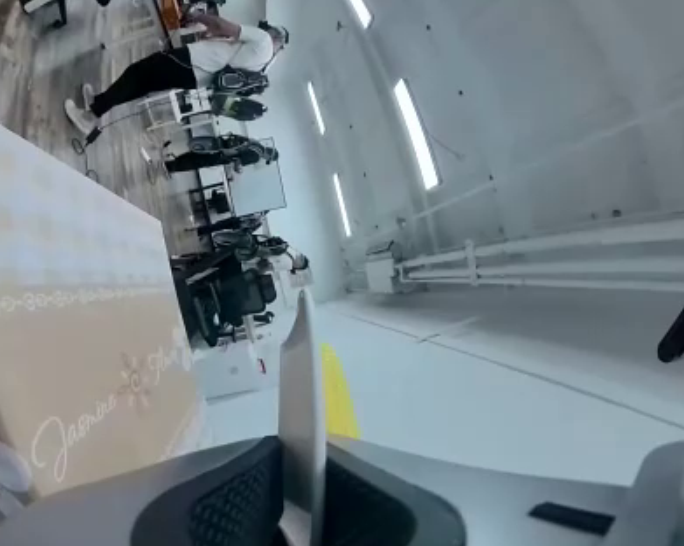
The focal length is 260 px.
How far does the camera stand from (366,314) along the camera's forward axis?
118.45 inches

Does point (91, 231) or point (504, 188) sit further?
point (504, 188)

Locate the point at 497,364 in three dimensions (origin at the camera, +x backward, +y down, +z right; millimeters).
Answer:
(-1268, 447, 818)

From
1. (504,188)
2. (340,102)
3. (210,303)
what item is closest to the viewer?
(210,303)

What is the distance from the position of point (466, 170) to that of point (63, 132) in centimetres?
319.8

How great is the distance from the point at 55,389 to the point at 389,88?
378.2cm

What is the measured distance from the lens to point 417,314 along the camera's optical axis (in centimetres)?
255.6

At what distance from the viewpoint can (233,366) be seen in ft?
4.448

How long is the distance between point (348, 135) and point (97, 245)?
14.399ft

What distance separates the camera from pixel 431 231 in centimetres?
302.6

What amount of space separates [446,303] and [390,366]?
1404mm

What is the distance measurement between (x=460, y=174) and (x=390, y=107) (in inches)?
49.41

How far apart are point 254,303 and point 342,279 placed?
2.388 meters

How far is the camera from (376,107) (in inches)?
129.99

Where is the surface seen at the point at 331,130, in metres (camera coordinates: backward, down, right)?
(-4.189, -2.352, -0.106)

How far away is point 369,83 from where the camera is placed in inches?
127.85

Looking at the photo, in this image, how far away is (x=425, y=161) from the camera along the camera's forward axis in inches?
88.11

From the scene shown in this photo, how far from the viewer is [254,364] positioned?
4.593 ft

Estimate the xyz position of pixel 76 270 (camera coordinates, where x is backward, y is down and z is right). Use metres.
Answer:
(-0.250, -0.015, -0.358)

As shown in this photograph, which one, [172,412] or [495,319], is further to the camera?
[495,319]

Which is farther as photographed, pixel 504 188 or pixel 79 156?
pixel 504 188

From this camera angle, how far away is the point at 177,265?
132.3 cm

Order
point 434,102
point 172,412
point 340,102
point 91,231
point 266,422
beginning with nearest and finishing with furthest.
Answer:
point 91,231 → point 172,412 → point 266,422 → point 434,102 → point 340,102
